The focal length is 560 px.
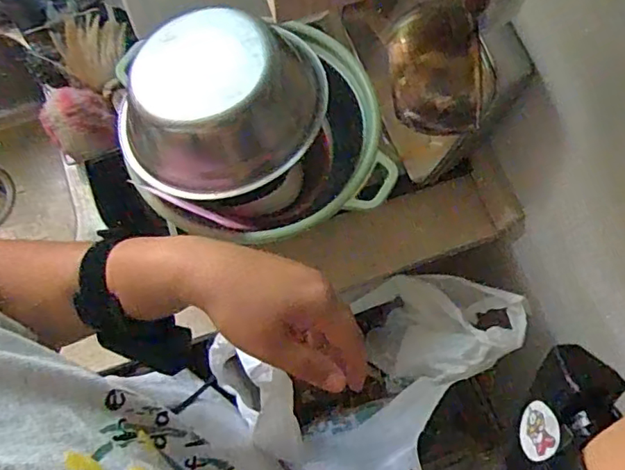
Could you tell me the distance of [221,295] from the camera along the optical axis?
1.111ft

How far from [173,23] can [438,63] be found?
0.773 ft

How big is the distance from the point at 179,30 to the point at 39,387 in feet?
1.030

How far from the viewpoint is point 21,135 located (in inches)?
32.69

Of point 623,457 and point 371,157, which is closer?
point 623,457

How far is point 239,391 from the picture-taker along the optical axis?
0.555 meters

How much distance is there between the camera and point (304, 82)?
46.8 centimetres

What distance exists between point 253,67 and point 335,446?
40.7cm

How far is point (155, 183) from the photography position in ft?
1.576

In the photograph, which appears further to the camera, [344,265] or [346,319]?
[344,265]

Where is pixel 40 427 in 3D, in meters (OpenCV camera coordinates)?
(-0.127, 0.090, 0.260)

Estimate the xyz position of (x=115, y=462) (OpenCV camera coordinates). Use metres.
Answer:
(-0.096, 0.111, 0.272)

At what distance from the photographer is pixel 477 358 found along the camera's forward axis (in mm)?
527

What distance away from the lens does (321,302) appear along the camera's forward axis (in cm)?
34.9

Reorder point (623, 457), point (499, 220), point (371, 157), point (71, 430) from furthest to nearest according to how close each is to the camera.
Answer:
point (499, 220) → point (371, 157) → point (71, 430) → point (623, 457)

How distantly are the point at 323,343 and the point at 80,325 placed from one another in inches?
6.72

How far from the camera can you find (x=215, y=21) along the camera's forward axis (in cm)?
46.4

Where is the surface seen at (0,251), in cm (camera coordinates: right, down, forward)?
(-21.2, 1.1, 37.8)

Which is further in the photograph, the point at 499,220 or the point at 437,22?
the point at 499,220

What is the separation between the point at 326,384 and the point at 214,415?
186 mm

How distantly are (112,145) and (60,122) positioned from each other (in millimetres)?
57

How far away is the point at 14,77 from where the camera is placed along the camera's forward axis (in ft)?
2.507

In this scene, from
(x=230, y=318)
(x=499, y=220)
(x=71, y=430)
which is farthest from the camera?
(x=499, y=220)
